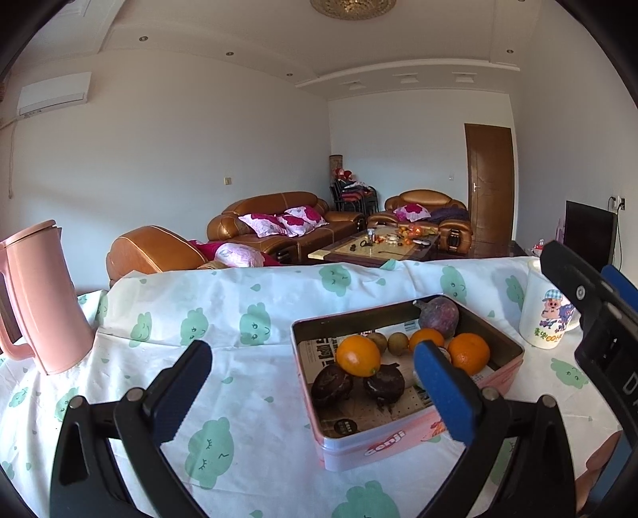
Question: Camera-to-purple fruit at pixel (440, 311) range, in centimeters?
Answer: Approximately 24.5 centimetres.

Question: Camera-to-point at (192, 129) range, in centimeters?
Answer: Approximately 212.2 centimetres.

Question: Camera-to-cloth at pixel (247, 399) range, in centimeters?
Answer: Approximately 20.5 centimetres.

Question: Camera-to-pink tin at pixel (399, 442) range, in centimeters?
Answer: Approximately 13.0 centimetres.

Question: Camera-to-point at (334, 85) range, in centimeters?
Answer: Approximately 329.1 centimetres.

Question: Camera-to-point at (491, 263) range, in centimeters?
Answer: Approximately 32.8 centimetres.

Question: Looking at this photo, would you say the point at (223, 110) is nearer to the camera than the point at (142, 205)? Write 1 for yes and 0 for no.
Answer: 0

